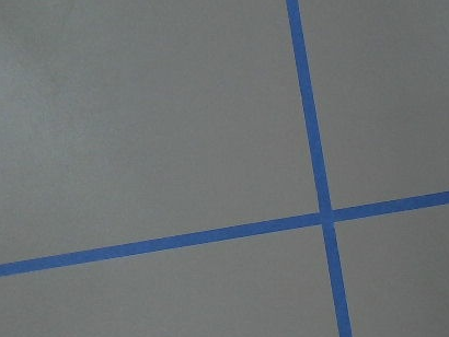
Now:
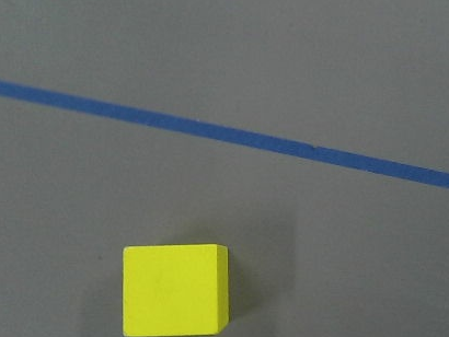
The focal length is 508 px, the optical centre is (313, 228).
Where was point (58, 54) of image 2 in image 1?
[438, 163]
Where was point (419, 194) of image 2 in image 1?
out of view
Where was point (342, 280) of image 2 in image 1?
out of view
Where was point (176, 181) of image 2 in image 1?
out of view
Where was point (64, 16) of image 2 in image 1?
[430, 134]
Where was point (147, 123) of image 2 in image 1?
out of view
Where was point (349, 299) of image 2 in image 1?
out of view
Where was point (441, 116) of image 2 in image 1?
out of view
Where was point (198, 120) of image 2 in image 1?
out of view
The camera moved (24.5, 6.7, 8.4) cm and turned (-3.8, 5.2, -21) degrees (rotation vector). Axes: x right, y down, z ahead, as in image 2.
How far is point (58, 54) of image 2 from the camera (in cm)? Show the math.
In image 1: (438, 163)
Lens distortion: small
Corrected for the turn = (438, 163) rotated by (3.8, -5.2, 21) degrees = (413, 171)
Shift in x = 413 − 58 = 355 px
Pixels from centre = 413 − 313 = 100 px
Depth = (focal length × move right − pixels from centre × move ahead) / shift = (508 × 24.5 − 100 × 8.4) / 355 = (12446 − 840) / 355 = 11606 / 355 = 32.7 cm
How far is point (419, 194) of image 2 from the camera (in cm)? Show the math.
In image 1: out of view, so can't triangulate
Estimated depth ≈ 33.5 cm
